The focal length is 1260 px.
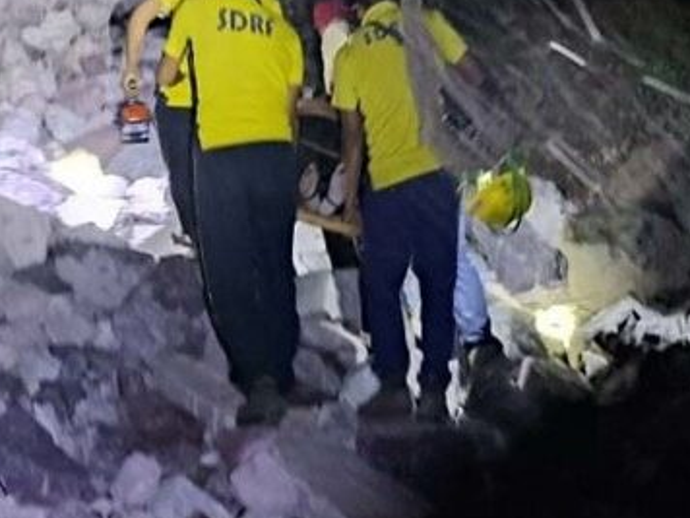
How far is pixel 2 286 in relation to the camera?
563 cm

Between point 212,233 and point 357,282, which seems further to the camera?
point 357,282

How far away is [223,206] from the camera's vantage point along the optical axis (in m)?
5.28

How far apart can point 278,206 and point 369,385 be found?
3.02ft

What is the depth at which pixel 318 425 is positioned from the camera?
5445mm

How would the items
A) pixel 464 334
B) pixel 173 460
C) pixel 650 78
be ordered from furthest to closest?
1. pixel 650 78
2. pixel 464 334
3. pixel 173 460

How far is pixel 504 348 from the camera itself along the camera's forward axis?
660cm

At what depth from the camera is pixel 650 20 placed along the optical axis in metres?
8.89

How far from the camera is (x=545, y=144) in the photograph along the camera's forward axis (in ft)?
28.4

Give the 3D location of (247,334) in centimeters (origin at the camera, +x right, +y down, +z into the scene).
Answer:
(-43, 33, 553)

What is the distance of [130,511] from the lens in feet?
15.8

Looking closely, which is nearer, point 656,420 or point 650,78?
point 656,420

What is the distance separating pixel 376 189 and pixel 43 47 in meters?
3.29

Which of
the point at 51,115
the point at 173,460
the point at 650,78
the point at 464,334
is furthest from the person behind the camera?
the point at 650,78

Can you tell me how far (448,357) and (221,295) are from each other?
3.38 ft

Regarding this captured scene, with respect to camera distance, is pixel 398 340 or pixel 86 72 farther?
pixel 86 72

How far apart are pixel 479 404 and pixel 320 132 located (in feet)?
7.51

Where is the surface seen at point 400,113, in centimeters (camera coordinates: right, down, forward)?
(23, -60, 528)

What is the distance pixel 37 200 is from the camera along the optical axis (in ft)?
21.8

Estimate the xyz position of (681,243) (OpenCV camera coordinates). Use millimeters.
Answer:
(2040, -95, 7977)

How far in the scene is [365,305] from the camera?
18.6 ft

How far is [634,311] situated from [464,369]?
1498 mm

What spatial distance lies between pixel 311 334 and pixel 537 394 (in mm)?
1135
